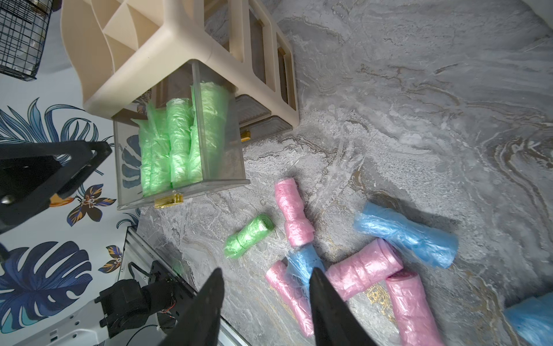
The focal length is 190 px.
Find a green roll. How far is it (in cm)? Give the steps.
Position in the image: (258, 228)
Opposite edges: (224, 254), (270, 219)
Apparent size = √((270 − 224)² + (254 − 219)²) = 58 px
Real size ≈ 11.2 cm
Distance = focal length × real size / apparent size = 190 × 11.2 / 58 = 36.7 cm
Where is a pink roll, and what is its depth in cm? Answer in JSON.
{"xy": [367, 267], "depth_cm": 24.7}
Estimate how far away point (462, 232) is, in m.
0.229
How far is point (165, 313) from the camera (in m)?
0.476
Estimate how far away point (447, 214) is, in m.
0.237
